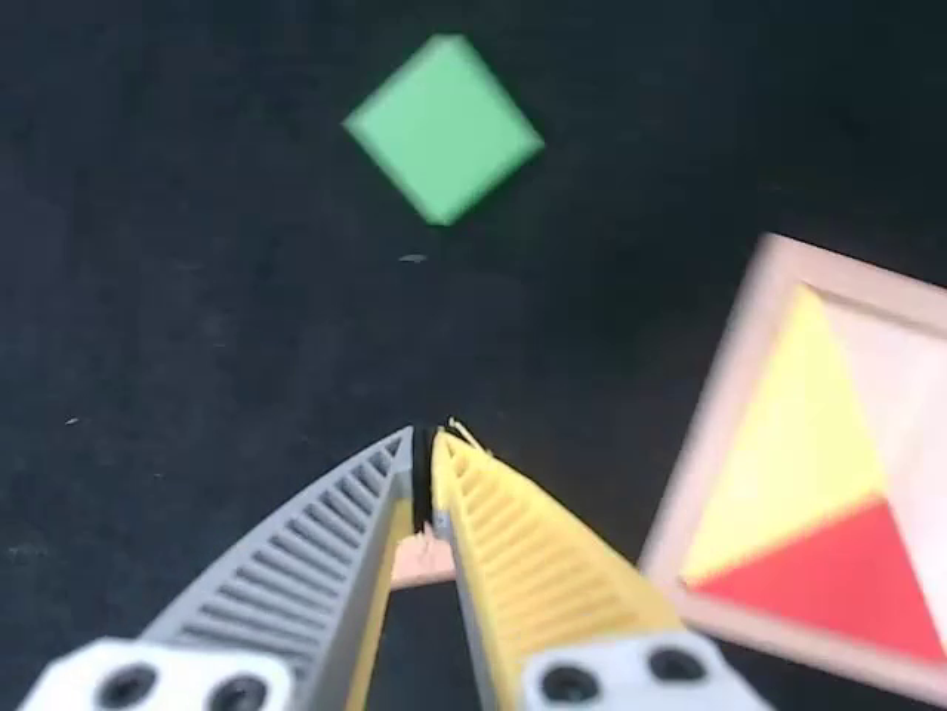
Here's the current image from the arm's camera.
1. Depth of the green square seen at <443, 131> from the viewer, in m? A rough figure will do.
0.17
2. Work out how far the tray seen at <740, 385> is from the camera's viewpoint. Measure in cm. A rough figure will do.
20
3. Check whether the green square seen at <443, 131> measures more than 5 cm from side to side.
No.
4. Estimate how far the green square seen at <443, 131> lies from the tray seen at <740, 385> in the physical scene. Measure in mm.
111
